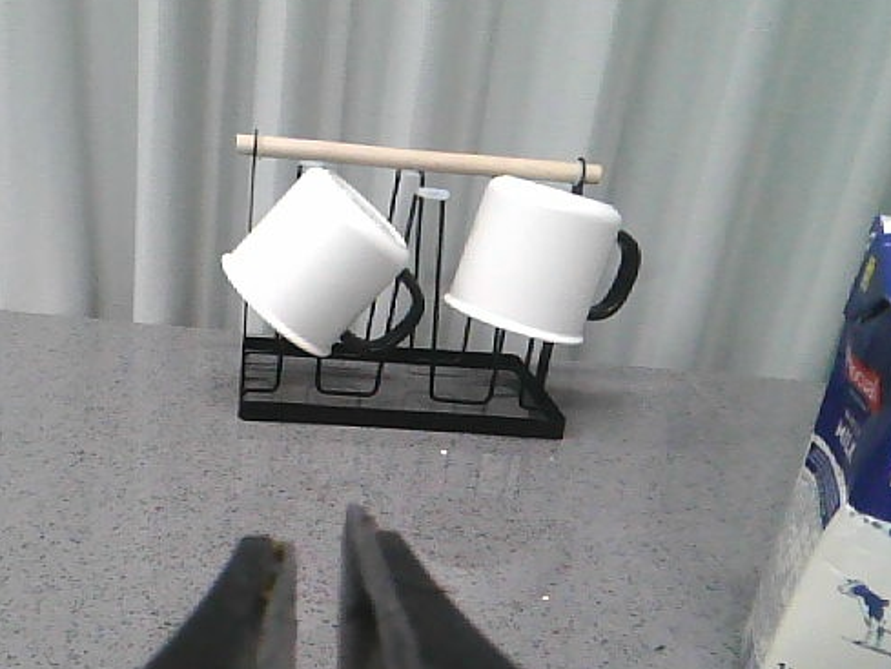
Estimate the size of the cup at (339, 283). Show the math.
True span ≈ 12.4 cm
Endpoints: (269, 213), (397, 342)
Span in pixels = sqrt((397 - 269)^2 + (342 - 213)^2) = 182 px
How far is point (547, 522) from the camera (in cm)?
52.1
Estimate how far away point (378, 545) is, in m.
0.114
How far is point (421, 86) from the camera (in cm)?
68.5
